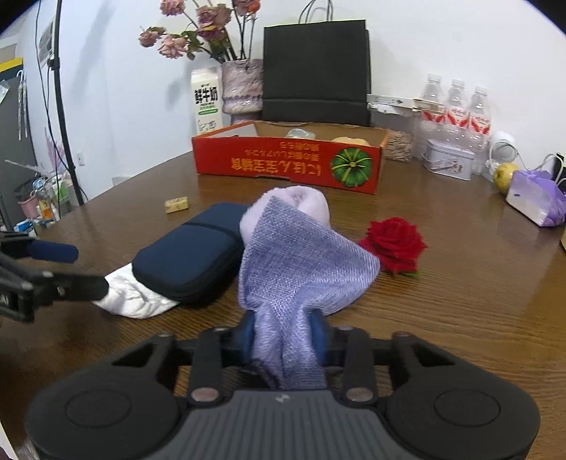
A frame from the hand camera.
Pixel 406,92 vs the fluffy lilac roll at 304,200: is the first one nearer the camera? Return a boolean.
false
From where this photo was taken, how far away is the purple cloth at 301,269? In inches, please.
approx. 6.3 in
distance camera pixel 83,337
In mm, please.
approx. 157 mm
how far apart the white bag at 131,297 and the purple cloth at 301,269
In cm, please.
approx. 12.8 cm
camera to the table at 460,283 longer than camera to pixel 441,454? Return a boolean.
true
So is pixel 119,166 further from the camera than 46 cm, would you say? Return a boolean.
true
